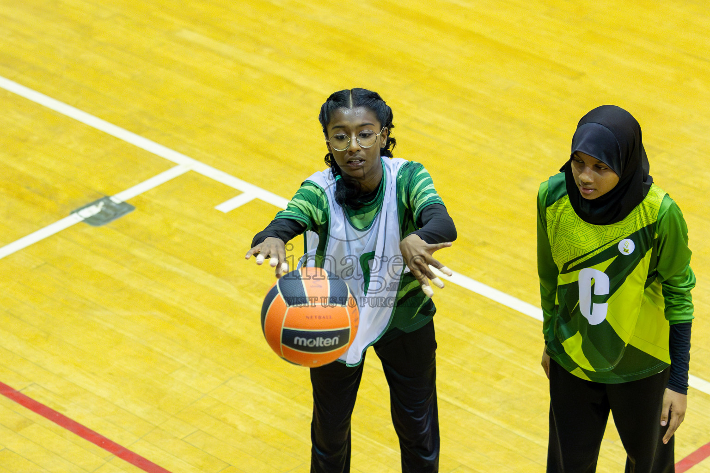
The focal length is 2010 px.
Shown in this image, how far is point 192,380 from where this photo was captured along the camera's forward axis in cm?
1324

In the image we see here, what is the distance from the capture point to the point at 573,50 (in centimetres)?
2186

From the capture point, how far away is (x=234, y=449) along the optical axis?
476 inches

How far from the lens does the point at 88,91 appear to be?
20375 millimetres

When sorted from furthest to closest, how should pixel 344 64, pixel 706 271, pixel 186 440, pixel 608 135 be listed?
pixel 344 64
pixel 706 271
pixel 186 440
pixel 608 135

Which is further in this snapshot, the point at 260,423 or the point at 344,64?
the point at 344,64

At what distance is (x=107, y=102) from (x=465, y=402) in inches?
321

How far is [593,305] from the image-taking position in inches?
343

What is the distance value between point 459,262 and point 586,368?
269 inches

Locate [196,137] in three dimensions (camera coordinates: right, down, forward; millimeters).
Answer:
(-1488, -925, 18875)

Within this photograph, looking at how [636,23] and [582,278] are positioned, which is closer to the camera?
[582,278]

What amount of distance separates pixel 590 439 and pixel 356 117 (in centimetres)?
184

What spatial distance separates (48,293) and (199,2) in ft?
31.1

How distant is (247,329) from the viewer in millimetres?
14312

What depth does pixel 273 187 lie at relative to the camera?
17.5m

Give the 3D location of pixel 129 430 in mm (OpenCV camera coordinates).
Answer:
(-1385, 1189, 12352)

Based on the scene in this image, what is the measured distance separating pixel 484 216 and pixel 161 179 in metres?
2.96

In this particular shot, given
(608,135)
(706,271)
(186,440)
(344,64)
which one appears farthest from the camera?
(344,64)

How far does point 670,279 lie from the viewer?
8.41m

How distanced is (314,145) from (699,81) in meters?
4.48

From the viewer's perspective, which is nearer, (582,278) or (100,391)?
(582,278)

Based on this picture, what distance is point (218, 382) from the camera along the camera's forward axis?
13.2 metres

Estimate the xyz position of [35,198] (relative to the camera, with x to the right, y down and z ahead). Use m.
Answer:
(-2.72, -0.32, 17.12)
